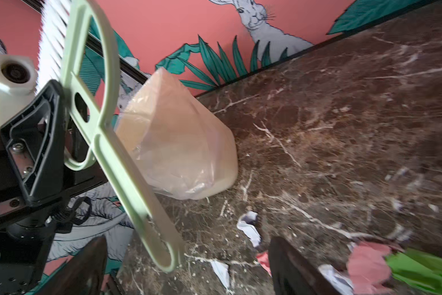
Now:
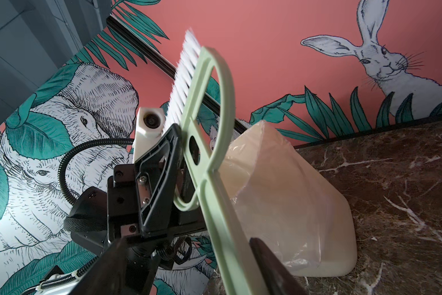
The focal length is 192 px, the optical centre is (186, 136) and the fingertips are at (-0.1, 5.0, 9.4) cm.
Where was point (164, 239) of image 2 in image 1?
[59, 203]
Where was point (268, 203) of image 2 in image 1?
[169, 144]
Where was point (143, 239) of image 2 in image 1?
[32, 209]
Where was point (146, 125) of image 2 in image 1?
[9, 79]
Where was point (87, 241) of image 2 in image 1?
out of view
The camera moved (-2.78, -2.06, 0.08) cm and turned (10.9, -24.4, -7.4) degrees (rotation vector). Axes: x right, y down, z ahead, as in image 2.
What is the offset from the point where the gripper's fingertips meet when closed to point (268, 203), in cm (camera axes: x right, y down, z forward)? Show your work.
Same point in image 1: (169, 144)
Lens distortion: small
Corrected for the turn = (169, 144) rotated by (-10.9, 24.4, 7.4) degrees = (251, 186)
Parallax in x = 251 - 268 = -17 px
Pixels from centre = 251 - 186 = 65 px
Depth = (focal length · move right - pixels from centre · move ahead) / parallax = (192 · (-2.78) - 65 · 0.08) / (-17) = (-533.76 - 5.2) / (-17) = -538.96 / (-17) = 31.7 cm
Right of the camera ≈ 13.5 cm
Down from the camera ≈ 10.3 cm
From the fingertips = (right, down, depth) - fingertips = (13.5, 10.3, 31.7) - (-0.1, 5.0, 9.4) = (13.6, 5.3, 22.3) cm
Would the fingertips close on that exact spot? no
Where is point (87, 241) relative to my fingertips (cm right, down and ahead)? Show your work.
Same point in image 1: out of view, so can't triangulate
Depth ≈ 23.0 cm
Right of the camera ≈ -11.8 cm
Down from the camera ≈ 11.8 cm
From the fingertips = (right, down, depth) - fingertips = (-11.8, 11.8, 23.0) - (-0.1, 5.0, 9.4) = (-11.7, 6.8, 13.6) cm
Would the fingertips close on that exact spot? no
